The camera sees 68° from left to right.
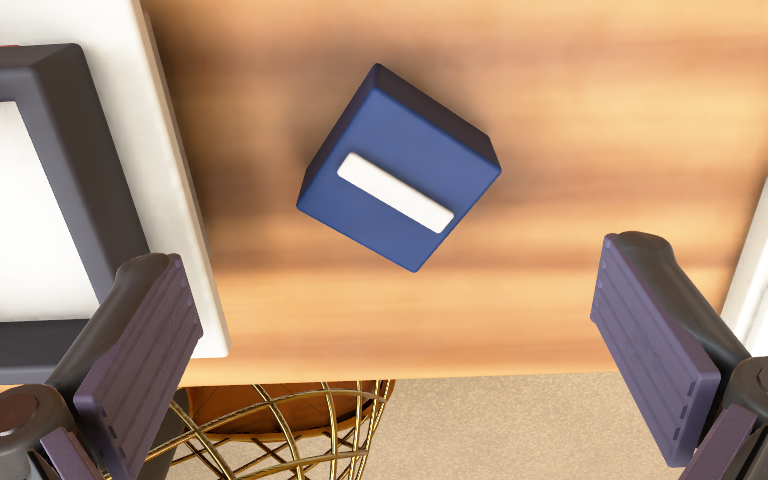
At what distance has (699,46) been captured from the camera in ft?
0.670

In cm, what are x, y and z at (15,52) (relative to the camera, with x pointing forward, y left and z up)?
(14.1, 9.2, 4.7)

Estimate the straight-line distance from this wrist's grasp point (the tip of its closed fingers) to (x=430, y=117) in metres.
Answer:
0.077

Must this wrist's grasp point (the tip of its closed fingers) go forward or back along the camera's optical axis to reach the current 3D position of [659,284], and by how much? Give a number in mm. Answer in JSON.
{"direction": "back", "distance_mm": 27}

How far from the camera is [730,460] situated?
0.078 meters

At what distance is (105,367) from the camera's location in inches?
3.94

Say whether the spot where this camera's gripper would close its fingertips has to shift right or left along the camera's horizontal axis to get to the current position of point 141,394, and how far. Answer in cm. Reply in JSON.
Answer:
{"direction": "left", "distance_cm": 4.9}

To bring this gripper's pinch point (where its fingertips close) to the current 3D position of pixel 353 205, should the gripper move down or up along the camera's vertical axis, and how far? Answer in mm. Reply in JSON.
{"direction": "up", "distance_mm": 23}

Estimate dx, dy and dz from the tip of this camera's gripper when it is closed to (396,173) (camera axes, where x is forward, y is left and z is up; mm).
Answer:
(61, -2, 34)

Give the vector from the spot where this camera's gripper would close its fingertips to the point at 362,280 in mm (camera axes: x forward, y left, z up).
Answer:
(125, 12, -8)

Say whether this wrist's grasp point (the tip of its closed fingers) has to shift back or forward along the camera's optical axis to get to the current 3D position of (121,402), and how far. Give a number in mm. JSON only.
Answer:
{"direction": "back", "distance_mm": 33}

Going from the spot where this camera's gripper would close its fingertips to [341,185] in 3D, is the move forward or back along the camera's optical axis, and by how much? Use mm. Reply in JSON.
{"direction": "forward", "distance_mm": 63}

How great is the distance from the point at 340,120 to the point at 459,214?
0.185 ft

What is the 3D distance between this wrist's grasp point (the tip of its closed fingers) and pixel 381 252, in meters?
0.079

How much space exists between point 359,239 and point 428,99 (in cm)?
5.8

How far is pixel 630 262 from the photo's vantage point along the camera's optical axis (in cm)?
11.7

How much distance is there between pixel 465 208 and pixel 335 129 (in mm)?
56

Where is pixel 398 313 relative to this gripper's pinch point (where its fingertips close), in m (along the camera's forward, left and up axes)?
(0.136, -0.005, -0.025)

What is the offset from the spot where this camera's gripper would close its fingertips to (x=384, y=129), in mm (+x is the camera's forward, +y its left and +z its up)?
(52, 2, 47)

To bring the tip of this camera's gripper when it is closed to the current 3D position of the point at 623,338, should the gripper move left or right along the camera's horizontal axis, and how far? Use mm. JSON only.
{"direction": "right", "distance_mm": 48}
